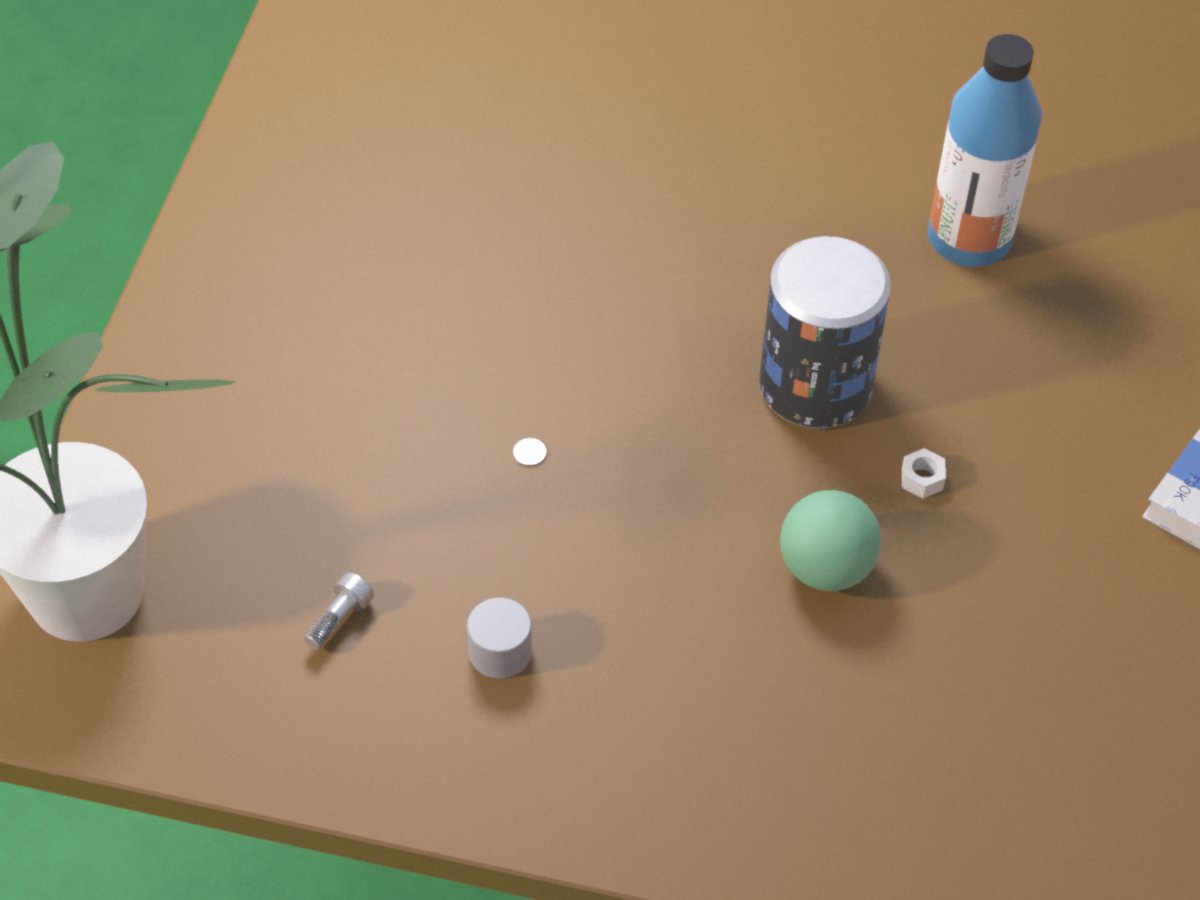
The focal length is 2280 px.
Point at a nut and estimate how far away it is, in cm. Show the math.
Location: (927, 464)
Edge pixels: (924, 448), (924, 497)
Apparent span = 497 - 448 = 49 px
True span ≈ 3.2 cm
Distance = focal length × true span / apparent span = 2280 × 3.2 / 49 = 148.9 cm
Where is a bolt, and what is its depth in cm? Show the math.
Location: (346, 600)
Edge pixels: (309, 646), (363, 579)
Apparent span = √((363 - 309)² + (646 - 579)²) = 86 px
True span ≈ 5.2 cm
Distance = focal length × true span / apparent span = 2280 × 5.2 / 86 = 137.9 cm
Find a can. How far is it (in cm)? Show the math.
Location: (823, 331)
Edge pixels: (806, 426), (838, 238)
Apparent span = √((838 - 806)² + (426 - 238)²) = 191 px
True span ≈ 12.4 cm
Distance = focal length × true span / apparent span = 2280 × 12.4 / 191 = 148.0 cm
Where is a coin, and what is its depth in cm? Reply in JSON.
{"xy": [529, 452], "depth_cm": 145.4}
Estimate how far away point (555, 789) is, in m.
1.314
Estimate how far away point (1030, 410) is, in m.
1.482
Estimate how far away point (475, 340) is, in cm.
151.0
